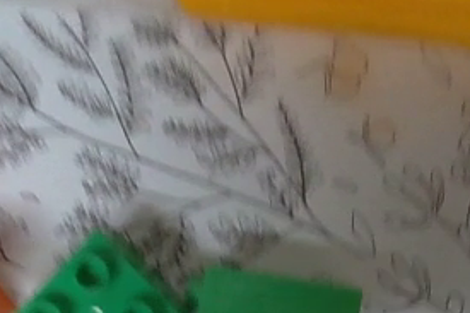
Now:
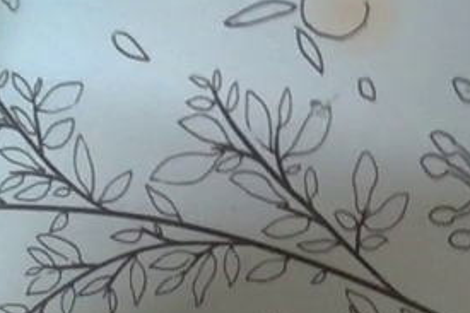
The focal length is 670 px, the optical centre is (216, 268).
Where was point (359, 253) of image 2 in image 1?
out of view
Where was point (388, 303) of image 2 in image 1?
out of view
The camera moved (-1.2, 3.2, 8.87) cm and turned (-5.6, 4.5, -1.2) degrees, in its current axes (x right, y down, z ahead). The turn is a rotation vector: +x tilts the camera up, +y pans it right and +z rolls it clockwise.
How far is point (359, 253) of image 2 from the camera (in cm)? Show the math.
Same point in image 1: out of view, so can't triangulate
Depth ≈ 9.1 cm
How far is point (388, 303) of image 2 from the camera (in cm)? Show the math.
Same point in image 1: out of view, so can't triangulate
Depth ≈ 9.2 cm
